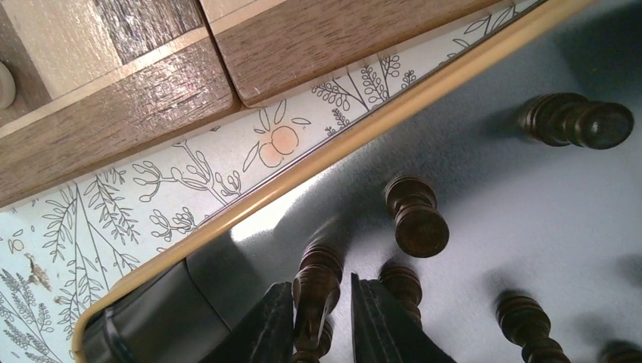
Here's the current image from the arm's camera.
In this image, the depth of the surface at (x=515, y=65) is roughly 3.9 inches.
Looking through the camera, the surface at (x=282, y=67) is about 3.5 inches away.
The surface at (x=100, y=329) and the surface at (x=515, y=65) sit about 5.7 inches from each other.
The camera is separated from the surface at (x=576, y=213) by 4.3 inches.
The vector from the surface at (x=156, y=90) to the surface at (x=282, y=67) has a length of 1.6 inches.
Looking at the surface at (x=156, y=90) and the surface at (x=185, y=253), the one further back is the surface at (x=156, y=90).
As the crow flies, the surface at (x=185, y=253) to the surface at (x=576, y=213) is 4.8 inches.
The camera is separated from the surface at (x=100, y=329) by 3.6 inches.
